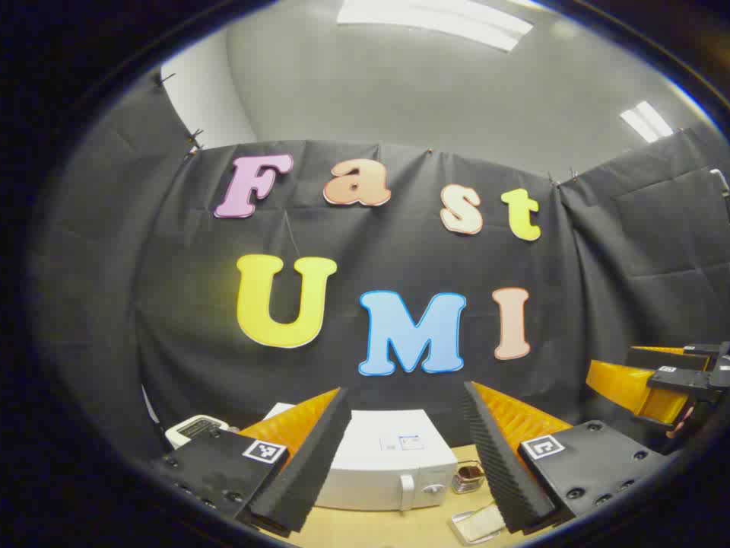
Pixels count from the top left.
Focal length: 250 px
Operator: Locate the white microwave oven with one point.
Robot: 388,460
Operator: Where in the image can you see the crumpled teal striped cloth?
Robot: not in frame
